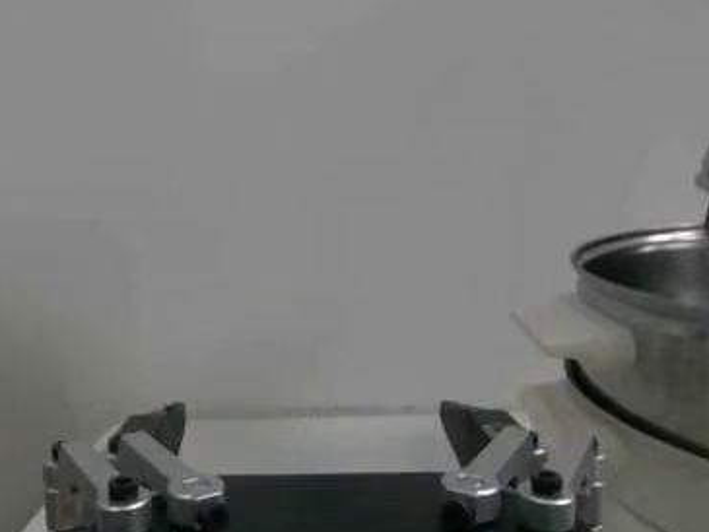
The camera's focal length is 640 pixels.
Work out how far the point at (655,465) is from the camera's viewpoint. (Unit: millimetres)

345 millimetres

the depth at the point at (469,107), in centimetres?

66 centimetres

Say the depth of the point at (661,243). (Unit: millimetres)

496 millimetres

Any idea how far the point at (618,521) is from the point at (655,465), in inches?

2 inches

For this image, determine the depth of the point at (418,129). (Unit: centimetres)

67 centimetres

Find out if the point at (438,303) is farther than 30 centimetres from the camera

yes

